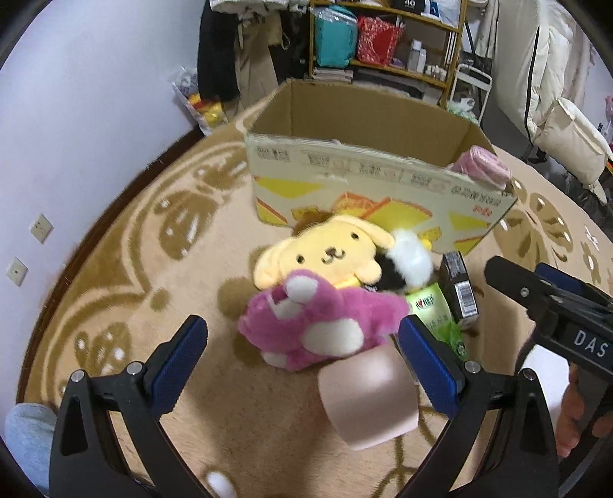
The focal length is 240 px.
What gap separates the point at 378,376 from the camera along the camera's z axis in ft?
0.355

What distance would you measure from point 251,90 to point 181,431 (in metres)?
1.238

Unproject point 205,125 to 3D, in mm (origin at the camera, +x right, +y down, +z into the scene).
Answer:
(-491, -629, 997)

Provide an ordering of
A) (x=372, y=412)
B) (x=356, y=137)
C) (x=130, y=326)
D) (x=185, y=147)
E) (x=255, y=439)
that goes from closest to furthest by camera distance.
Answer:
(x=372, y=412) → (x=255, y=439) → (x=130, y=326) → (x=356, y=137) → (x=185, y=147)

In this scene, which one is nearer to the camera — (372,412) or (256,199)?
(372,412)

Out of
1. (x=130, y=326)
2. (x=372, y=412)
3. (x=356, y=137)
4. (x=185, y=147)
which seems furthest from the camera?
(x=185, y=147)

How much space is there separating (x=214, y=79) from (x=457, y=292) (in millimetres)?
1135

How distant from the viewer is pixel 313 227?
20.2cm

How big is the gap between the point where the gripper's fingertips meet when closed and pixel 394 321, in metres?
0.067

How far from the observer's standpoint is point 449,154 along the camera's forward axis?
10.32 inches

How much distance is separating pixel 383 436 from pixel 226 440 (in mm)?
115

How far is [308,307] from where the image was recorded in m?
0.145

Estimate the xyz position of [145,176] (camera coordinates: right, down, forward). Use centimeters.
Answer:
(-76.5, -35.5, 92.1)

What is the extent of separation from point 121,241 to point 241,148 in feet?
0.752

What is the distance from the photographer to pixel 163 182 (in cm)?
30.8

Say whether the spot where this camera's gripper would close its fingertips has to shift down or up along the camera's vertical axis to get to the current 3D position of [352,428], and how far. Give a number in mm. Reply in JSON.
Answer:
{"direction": "down", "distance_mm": 63}

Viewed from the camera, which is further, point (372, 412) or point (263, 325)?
point (263, 325)

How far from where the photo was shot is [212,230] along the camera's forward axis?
24.2cm

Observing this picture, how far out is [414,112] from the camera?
0.754 ft

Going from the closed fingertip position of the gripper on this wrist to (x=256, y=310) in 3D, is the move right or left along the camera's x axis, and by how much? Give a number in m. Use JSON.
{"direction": "left", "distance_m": 0.031}

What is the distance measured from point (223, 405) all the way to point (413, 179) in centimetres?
22.7

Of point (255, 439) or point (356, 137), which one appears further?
point (356, 137)

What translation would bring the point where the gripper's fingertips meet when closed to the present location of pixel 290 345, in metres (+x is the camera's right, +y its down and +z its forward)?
(-0.008, 0.029, 0.019)

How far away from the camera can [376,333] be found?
0.152 meters

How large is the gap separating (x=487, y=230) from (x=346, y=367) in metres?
0.195

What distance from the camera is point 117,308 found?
195 mm

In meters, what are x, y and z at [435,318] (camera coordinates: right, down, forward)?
(0.106, 0.056, 0.164)
